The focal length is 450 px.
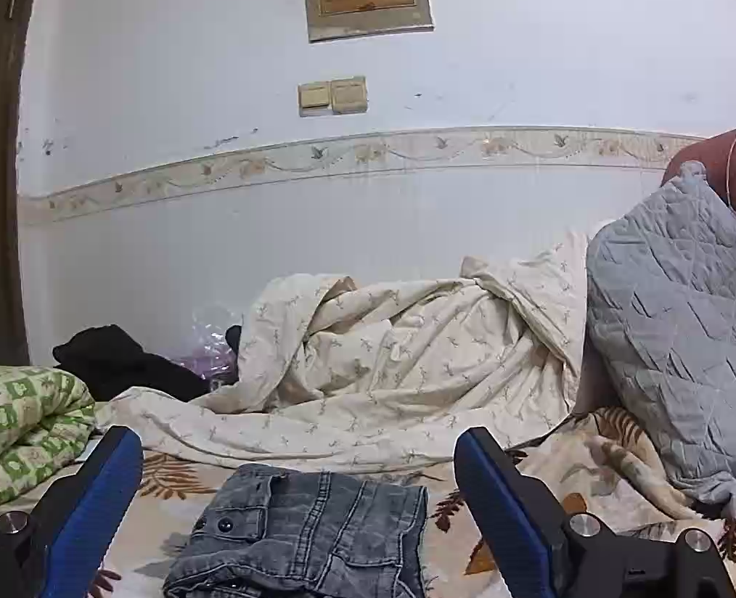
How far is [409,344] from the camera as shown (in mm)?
741

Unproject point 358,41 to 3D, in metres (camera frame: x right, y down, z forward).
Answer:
(-0.001, -0.642, 0.983)

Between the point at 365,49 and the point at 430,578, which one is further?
the point at 365,49

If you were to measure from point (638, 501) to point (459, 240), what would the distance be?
2.298 feet

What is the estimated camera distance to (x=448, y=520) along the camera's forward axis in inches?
17.99

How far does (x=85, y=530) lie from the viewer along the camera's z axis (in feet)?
0.23

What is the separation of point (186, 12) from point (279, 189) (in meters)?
0.64

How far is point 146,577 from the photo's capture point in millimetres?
323

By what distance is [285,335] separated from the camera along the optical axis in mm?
713

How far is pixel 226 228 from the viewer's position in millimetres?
1061

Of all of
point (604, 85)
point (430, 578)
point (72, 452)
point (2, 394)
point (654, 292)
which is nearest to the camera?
point (430, 578)

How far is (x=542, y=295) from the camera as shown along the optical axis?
0.71m

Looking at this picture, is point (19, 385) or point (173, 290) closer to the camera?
point (19, 385)

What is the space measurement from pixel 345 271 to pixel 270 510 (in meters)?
0.72

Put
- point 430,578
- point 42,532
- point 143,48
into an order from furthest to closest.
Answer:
point 143,48
point 430,578
point 42,532

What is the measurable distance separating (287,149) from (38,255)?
864mm

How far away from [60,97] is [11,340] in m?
0.81

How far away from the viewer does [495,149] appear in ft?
3.21

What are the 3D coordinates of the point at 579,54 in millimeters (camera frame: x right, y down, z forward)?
(571, -619, 927)

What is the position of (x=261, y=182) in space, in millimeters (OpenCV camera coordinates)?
(-254, -287, 1041)

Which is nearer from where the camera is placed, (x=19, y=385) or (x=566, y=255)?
(x=19, y=385)

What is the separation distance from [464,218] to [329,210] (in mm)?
318

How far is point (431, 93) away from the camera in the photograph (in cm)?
98.1
